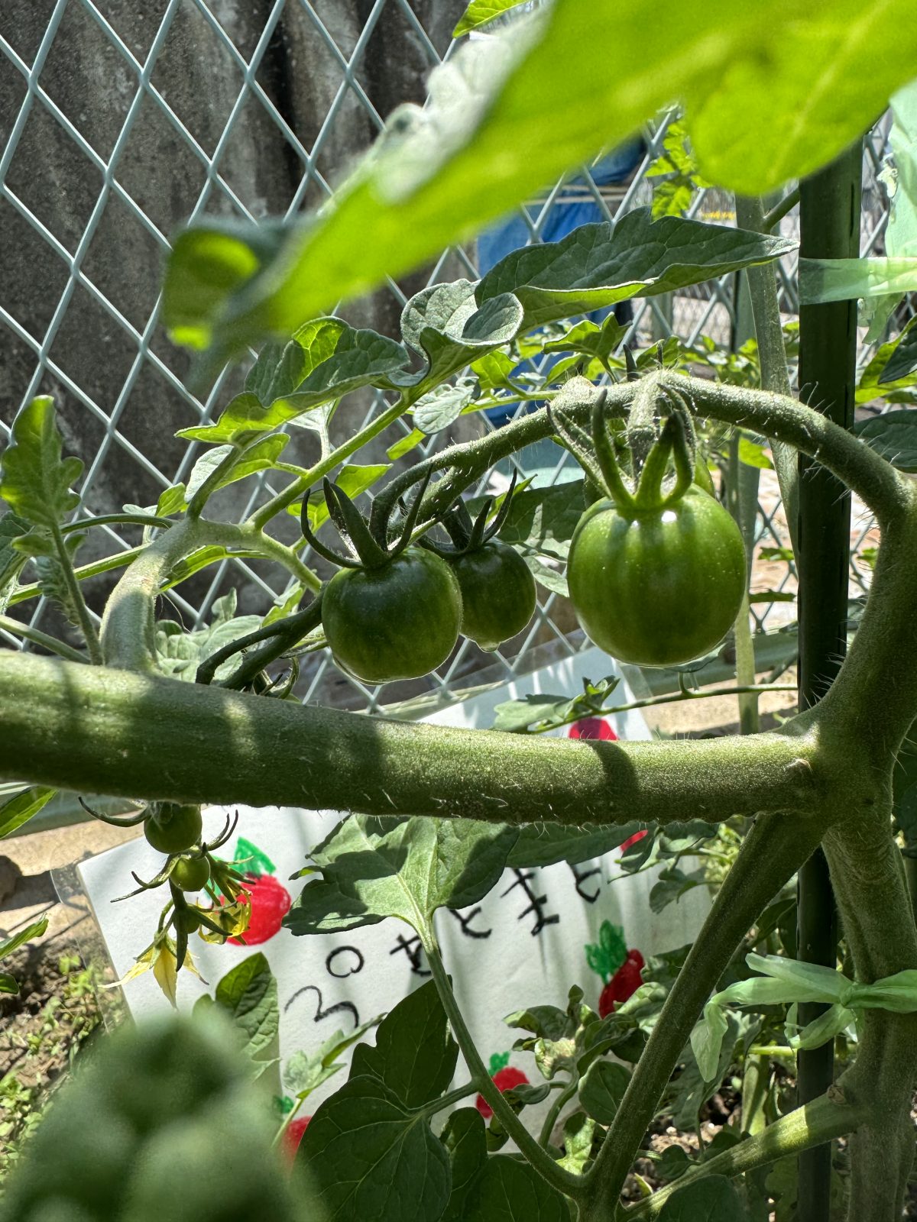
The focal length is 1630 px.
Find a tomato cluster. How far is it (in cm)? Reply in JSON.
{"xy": [419, 592], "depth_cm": 30.0}
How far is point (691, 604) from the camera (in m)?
0.278
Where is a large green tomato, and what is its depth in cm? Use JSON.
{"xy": [657, 578], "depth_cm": 27.5}
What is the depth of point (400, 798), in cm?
24.7
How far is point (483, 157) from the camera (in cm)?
13.3
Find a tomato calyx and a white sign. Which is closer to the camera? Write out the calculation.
Tomato calyx: at (642, 450), depth: about 28.5 cm
White sign: at (388, 952), depth: about 57.6 cm
Depths: 28.5 < 57.6
Closer to the camera: tomato calyx
